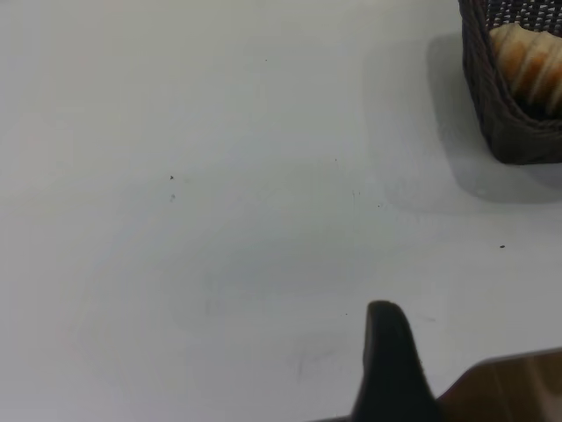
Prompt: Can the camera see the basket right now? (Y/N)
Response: Y

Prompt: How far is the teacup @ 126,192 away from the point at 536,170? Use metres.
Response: I don't see any teacup in this image.

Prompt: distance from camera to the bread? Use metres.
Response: 0.454 meters

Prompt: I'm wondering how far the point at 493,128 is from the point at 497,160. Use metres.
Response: 0.055 meters

